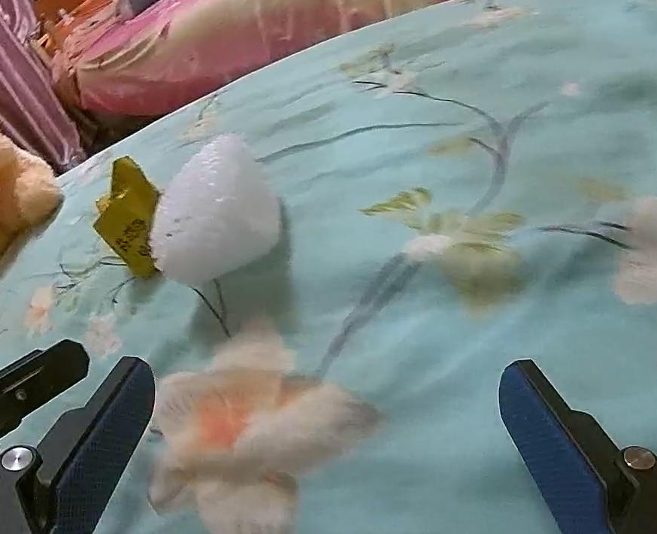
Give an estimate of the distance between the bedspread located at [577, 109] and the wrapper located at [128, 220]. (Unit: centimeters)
About 23.0 centimetres apart.
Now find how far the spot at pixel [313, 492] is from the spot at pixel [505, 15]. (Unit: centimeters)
Approximately 27.2 centimetres.
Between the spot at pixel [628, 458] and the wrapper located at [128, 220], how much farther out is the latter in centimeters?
The wrapper located at [128, 220] sits 17.0 centimetres further back.
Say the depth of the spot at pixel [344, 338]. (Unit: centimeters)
The depth is 15.9 centimetres.
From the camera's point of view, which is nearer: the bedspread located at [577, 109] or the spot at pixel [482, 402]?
The spot at pixel [482, 402], I think.
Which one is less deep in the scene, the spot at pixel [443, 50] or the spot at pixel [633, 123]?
It's the spot at pixel [633, 123].
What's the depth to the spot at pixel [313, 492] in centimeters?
Roughly 12.8 centimetres.
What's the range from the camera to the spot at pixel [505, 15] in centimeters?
Estimated at 24.0 centimetres.
